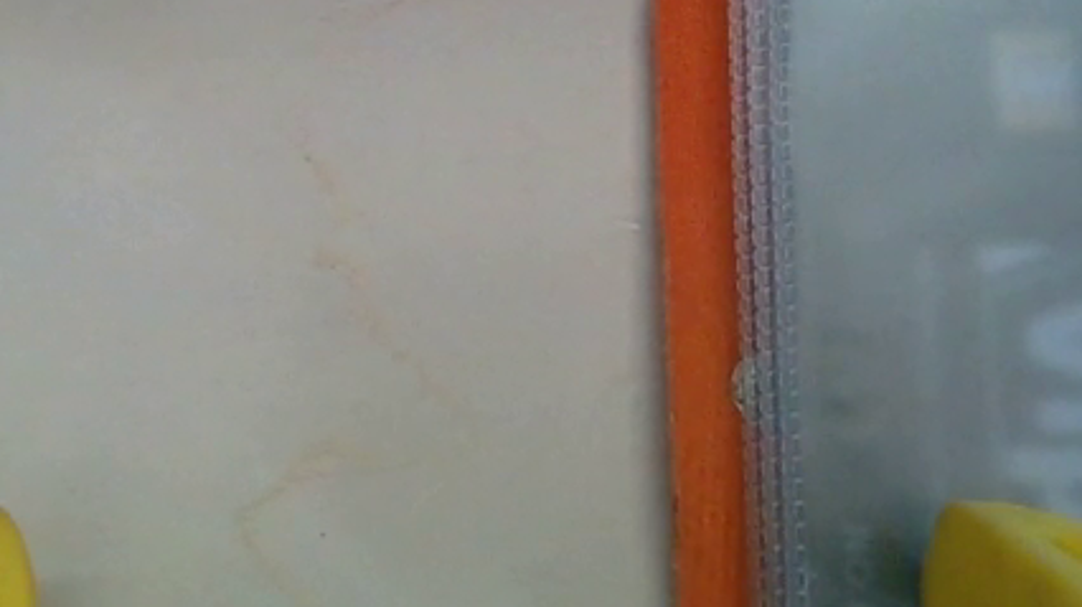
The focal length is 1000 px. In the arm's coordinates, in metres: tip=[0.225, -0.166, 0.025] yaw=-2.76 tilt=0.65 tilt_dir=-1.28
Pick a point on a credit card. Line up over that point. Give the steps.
Credit card: at (1001, 161)
Going straight down, the gripper lands at: (466, 537)
Error right in the image ≈ 0.058 m
Error up in the image ≈ 0.039 m
Image right, in the arm's axes = (cos(yaw), sin(yaw)) = (cos(-2.76), sin(-2.76)) = (-0.928, -0.372)
Image up, in the arm's axes = (-sin(yaw), cos(yaw)) = (0.372, -0.928)
Move = error right × image right + error up × image up = 0.058 × (-0.928, -0.372) + 0.039 × (0.372, -0.928) = (-0.039, -0.058) m
New position = tip + move = (0.225, -0.166) + (-0.039, -0.058) = (0.186, -0.224) m
Distance to move = √((-0.039)² + (-0.058)²) = 0.070 m
Lined up already (within 0.02 m)? 0.070 ≥ 0.02, so no
